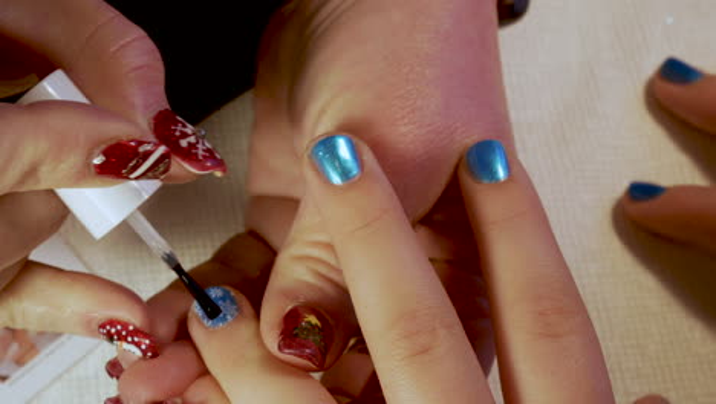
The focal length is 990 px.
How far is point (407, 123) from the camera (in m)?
0.236
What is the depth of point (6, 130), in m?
0.176
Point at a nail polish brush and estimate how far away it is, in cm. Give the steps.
Location: (117, 199)
Opposite edges: (37, 86), (211, 319)
Size in pixels = √((211 − 37)² + (319 − 86)²) = 291 px
True size ≈ 6.2 cm
Distance = focal length × true size / size in pixels = 990 × 6.2 / 291 = 21.1 cm
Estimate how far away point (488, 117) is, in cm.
24.9
